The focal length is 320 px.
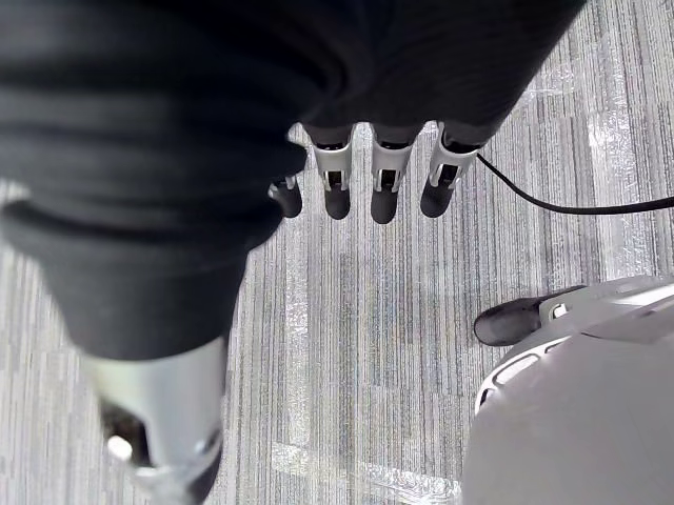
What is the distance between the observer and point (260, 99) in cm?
5.1

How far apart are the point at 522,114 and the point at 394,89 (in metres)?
0.645

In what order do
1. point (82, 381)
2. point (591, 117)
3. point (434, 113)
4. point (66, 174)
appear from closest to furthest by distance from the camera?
point (66, 174) < point (434, 113) < point (591, 117) < point (82, 381)

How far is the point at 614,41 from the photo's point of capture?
1.736 feet

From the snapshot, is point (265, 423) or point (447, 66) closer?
point (447, 66)

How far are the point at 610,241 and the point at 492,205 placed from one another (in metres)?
0.185

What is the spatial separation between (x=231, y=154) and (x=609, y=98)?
2.400 ft

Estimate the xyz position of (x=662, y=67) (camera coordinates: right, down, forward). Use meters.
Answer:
(0.552, -0.326, 0.502)

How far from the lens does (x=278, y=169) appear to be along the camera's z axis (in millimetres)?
59

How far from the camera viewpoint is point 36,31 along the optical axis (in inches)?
1.45

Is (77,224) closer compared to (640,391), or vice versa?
(77,224)

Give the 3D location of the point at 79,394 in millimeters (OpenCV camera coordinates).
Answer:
(-720, 374, 914)

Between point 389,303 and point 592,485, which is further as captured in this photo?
point 389,303

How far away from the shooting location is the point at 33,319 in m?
1.040

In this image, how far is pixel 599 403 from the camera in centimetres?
9.6

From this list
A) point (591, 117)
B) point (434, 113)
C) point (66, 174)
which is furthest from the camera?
point (591, 117)

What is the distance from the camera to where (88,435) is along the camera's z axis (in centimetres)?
88.9

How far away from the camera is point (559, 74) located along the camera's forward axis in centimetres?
55.5

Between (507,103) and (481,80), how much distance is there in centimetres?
1.4

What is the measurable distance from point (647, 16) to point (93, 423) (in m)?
1.530

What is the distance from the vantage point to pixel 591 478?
0.083 meters

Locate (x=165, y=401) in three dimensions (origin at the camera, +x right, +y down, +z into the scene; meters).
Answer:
(-0.032, 0.027, 0.062)

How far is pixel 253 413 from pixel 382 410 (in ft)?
0.948
